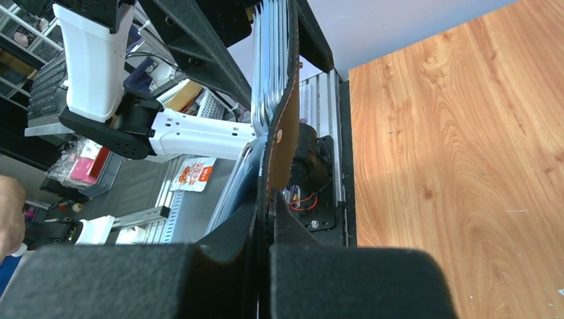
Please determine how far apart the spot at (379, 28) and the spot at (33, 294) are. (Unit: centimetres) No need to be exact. 69
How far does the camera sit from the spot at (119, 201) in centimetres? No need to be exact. 283
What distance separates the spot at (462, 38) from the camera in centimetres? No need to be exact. 54
